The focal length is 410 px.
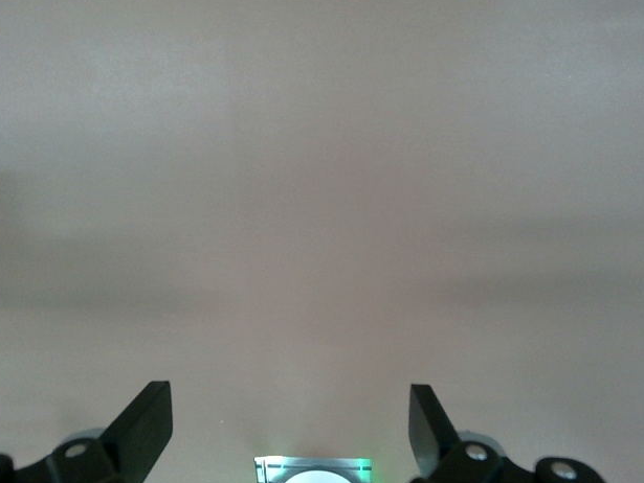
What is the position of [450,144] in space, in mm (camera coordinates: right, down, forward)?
(167, -125, 525)

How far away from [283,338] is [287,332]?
11 millimetres

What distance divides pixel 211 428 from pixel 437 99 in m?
0.612

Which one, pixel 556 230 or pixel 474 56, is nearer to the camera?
pixel 474 56

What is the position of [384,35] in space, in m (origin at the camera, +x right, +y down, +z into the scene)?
(0.077, -0.253, 0.496)

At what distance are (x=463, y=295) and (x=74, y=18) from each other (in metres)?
0.634

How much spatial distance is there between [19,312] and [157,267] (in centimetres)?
25.0

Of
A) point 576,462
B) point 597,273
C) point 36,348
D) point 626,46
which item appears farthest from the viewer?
point 36,348

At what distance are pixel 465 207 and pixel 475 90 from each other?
149 millimetres

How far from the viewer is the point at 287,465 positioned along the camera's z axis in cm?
67.8

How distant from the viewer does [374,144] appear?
53.1cm

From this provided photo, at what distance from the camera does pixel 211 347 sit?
0.628 metres

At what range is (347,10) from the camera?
1.614 feet

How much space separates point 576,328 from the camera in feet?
1.902

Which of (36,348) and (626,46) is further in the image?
(36,348)

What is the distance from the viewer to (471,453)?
0.337ft

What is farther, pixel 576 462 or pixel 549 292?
pixel 549 292

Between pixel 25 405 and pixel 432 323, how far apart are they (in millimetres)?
693

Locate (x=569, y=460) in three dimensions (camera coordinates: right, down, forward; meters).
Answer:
(0.061, 0.054, 0.098)

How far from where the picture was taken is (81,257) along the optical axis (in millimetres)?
602

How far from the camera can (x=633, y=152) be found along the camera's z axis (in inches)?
20.17

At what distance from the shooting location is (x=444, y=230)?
555mm

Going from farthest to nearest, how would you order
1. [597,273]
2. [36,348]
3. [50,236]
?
[36,348] > [50,236] > [597,273]
